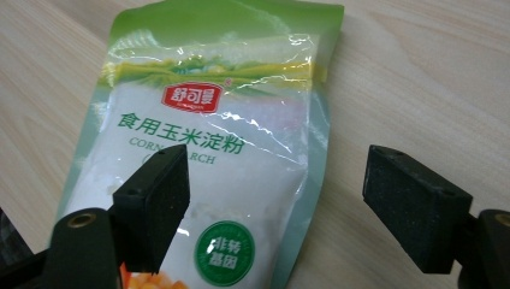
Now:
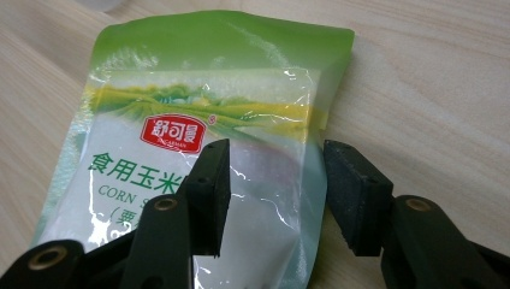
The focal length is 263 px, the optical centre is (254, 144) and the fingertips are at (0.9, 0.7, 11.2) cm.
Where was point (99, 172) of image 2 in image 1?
[128, 128]
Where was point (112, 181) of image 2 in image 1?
[141, 134]
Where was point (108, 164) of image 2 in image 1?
[136, 121]
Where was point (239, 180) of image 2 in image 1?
[253, 130]
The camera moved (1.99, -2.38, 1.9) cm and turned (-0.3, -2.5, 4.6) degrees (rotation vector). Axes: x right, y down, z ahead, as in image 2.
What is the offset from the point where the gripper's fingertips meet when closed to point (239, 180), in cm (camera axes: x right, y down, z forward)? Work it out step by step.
Same point in image 1: (253, 130)
Lens distortion: small
Corrected for the turn = (253, 130) rotated by (0.3, 2.5, -4.6) degrees = (263, 128)
Disparity in y = 128 - 180 = -52 px
Pixels from centre = 128 - 144 = -16 px
Depth = (focal length · move down - pixels from centre · move ahead) / disparity = (263 · (-2.38) - (-16) · 1.9) / (-52) = (-625.94 - (-30.4)) / (-52) = -595.54 / (-52) = 11.5 cm
Right of the camera = (x - centre x) · depth / focal length = (239 - 254) · 11.5 / 263 = -0.7 cm
Down from the camera = (y - centre y) · depth / focal length = (180 - 144) · 11.5 / 263 = 1.6 cm
From the fingertips = (right, down, depth) - fingertips = (-0.7, 1.6, 11.5) - (0.9, 0.7, 11.2) = (-1.6, 0.9, 0.3) cm
Between the fingers? yes
